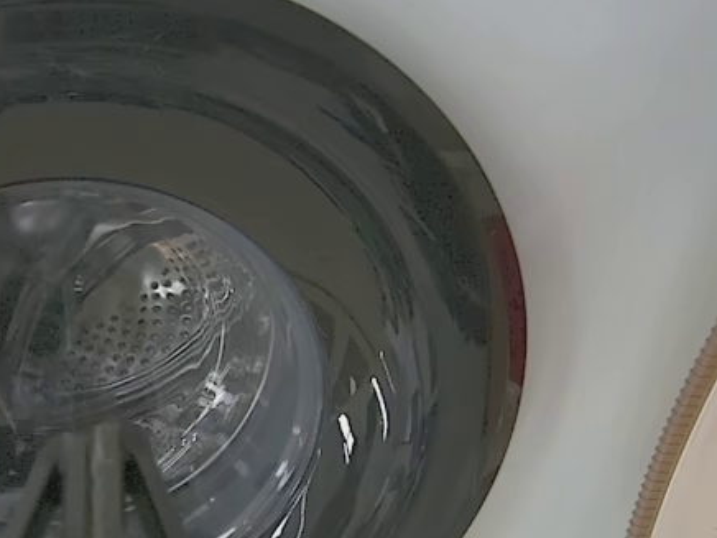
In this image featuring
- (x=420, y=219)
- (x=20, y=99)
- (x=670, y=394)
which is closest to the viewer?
(x=20, y=99)

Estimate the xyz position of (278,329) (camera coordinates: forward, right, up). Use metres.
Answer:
(0.483, -0.045, -0.035)

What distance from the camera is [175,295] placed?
0.470 m

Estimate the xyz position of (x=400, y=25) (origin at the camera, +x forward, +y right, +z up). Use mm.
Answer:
(431, 17, 116)

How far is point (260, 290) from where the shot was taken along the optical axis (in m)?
0.471

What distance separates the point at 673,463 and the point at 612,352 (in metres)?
0.074

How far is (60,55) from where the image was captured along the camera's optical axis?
345 millimetres

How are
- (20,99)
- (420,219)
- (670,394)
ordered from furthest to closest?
(670,394)
(420,219)
(20,99)

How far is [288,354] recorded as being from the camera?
0.490 metres

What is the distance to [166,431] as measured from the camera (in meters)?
0.505

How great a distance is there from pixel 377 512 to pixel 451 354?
0.375 ft

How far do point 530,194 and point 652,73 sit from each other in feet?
0.274

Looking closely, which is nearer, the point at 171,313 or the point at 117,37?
the point at 117,37

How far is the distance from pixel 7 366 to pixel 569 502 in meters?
0.404

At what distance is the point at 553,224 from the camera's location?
0.514 metres

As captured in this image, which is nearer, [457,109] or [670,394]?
[457,109]

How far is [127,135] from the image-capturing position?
374mm

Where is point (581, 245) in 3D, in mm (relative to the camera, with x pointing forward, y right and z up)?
(530, 121, 11)

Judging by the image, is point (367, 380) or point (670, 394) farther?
point (670, 394)

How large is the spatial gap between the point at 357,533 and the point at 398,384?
0.109 metres

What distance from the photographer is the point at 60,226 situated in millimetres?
424

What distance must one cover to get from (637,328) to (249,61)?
31.7 centimetres

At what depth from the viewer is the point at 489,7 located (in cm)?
45.0
